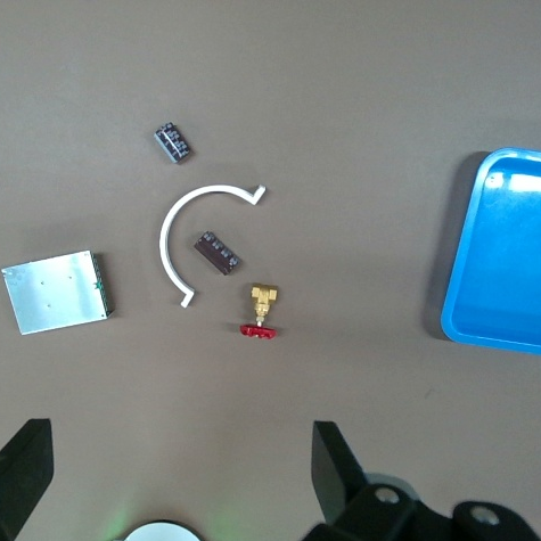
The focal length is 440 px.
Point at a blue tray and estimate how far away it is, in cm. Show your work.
Pixel: (508, 293)
Edge pixels: (504, 347), (532, 150)
Size in the image = sqrt((532 - 504)^2 + (347 - 150)^2) = 199 px
Actual size: about 26.3 cm
Distance = focal length * actual size / size in the image = 440 * 26.3 / 199 = 58.2 cm
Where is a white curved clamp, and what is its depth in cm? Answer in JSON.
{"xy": [220, 188], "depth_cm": 59.8}
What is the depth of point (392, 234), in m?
0.61
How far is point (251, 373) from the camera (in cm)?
66.1
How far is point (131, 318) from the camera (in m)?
0.65
